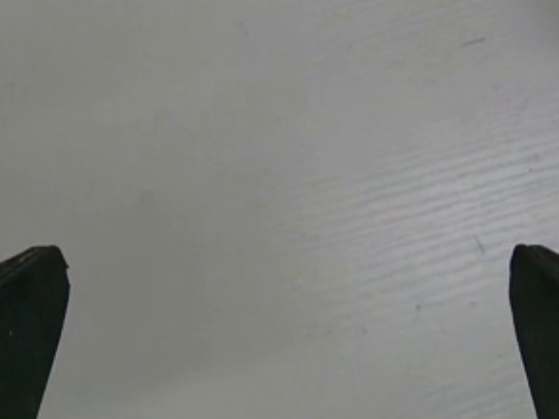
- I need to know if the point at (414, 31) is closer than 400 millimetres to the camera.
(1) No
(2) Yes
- (2)
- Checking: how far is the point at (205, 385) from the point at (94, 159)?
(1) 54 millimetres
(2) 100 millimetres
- (2)
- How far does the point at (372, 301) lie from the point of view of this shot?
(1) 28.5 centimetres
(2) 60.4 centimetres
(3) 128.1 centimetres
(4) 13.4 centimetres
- (1)
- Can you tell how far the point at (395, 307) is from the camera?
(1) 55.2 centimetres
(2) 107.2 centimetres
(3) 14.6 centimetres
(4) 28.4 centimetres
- (4)
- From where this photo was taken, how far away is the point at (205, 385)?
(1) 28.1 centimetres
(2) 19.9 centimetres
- (1)
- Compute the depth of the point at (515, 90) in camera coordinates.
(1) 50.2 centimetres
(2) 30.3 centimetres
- (2)
